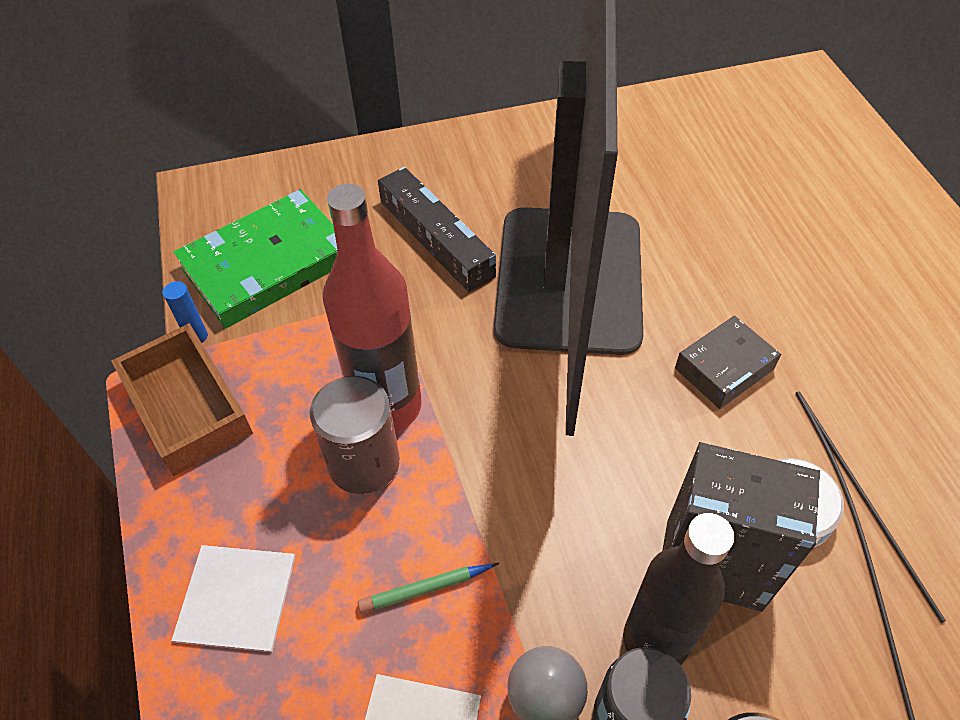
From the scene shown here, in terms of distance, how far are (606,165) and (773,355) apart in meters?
0.47

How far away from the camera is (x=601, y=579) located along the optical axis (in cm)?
77.7

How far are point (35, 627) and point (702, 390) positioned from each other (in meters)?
1.01

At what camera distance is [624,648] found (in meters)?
0.74

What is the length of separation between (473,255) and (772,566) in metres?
0.48

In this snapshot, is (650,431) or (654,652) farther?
(650,431)

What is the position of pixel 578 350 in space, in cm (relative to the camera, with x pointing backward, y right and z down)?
(-65.7, 7.8, -0.8)

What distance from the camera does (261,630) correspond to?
74.7 centimetres

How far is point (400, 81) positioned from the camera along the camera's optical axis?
8.638 feet

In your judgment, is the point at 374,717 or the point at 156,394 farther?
the point at 156,394

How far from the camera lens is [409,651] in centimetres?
73.9

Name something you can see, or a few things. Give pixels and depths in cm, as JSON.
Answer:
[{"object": "bottle", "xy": [370, 308], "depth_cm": 71.3}, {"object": "tile", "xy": [235, 599], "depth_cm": 76.4}]

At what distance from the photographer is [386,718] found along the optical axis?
2.304 ft

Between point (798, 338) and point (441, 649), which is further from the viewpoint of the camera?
point (798, 338)

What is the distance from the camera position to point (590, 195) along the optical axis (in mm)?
608

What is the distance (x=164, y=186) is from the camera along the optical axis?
3.604 feet

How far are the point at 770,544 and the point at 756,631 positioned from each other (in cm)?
14.0

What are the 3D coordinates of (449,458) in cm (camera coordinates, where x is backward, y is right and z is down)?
(-85.3, -3.2, 10.2)
